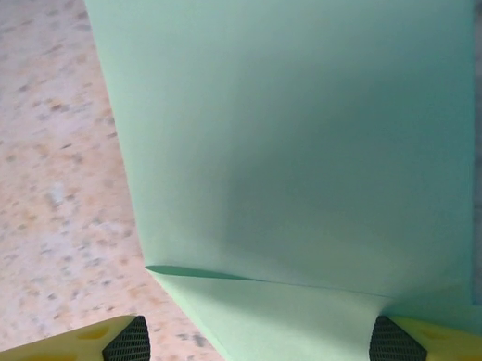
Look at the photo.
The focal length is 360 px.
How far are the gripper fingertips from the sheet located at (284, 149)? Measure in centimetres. Around 4.8cm, I'd say.
